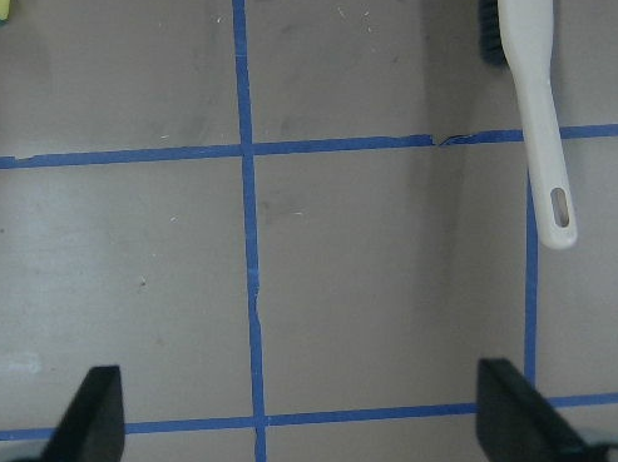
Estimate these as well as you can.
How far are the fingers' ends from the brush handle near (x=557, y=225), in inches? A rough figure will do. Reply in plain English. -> From the fingertips, the distance to the brush handle near (x=557, y=225) comes to 12 inches.
